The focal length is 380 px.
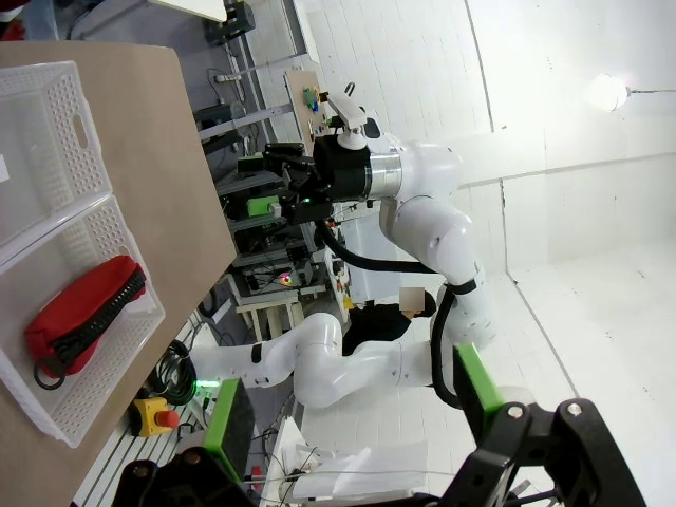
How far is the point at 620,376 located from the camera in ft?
7.386

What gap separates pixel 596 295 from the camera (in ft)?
10.652

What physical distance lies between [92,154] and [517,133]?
3990mm

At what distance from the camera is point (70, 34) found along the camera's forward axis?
127.3 centimetres

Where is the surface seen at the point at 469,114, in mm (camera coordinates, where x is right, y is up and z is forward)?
(1323, 1465, 3566)

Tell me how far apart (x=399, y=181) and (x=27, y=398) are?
0.555 meters

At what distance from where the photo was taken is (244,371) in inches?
34.48

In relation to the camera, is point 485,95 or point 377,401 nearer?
point 377,401

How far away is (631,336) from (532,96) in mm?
2524

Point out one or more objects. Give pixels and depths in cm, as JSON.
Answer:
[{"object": "red fabric zip pouch", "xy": [79, 317], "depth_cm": 38.4}]

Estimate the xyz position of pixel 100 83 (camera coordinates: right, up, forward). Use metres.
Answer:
(-0.432, 0.317, 0.551)

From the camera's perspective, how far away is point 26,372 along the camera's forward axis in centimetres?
34.6

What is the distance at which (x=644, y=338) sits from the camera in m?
2.456

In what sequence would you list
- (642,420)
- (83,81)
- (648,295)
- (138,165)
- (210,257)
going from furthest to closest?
1. (648,295)
2. (642,420)
3. (210,257)
4. (138,165)
5. (83,81)

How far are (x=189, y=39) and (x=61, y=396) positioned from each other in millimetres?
3142

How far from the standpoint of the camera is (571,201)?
12.351 feet

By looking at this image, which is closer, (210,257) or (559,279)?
(210,257)

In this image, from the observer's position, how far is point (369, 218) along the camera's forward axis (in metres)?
2.896
